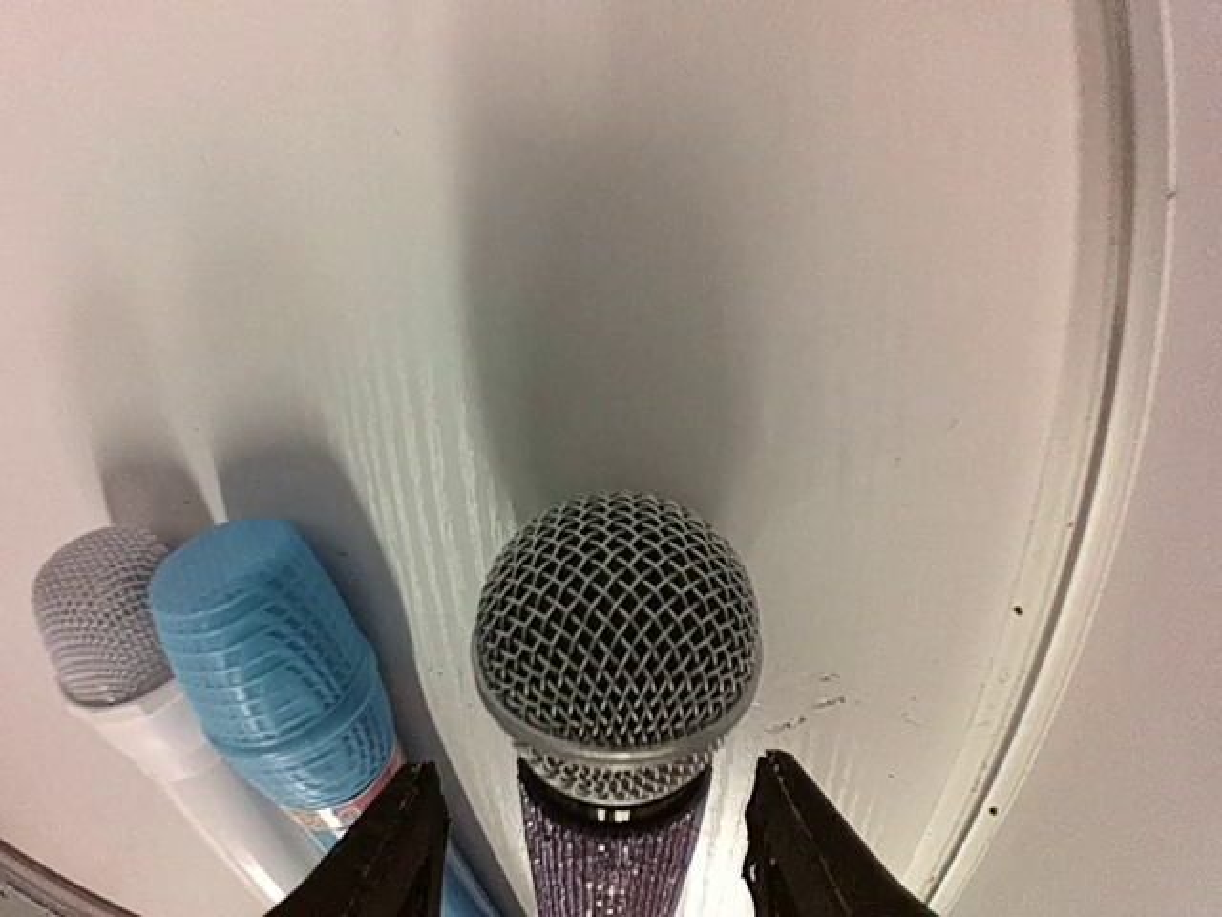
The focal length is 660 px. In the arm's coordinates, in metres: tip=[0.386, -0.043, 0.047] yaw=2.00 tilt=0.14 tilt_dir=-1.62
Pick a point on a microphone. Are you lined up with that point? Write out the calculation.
Microphone: pixel (90, 591)
Where the gripper would land: (596, 776)
Gap right in the image: about -0.117 m
Gap up in the image: about 0.013 m
Image right, in the arm's axes = (cos(yaw), sin(yaw)) = (cos(2.00), sin(2.00)) = (-0.416, 0.909)
Image up, in the arm's axes = (-sin(yaw), cos(yaw)) = (-0.909, -0.416)
Move = gap right * image right + gap up * image up = -0.117 * (-0.416, 0.909) + 0.013 * (-0.909, -0.416) = (0.037, -0.112) m
New position = tip + move = (0.386, -0.043) + (0.037, -0.112) = (0.423, -0.155) m
Length of the move = sqrt(0.037^2 + (-0.112)^2) = 0.118 m
Lined up (within 0.02 m)? 0.118 >= 0.02, so no
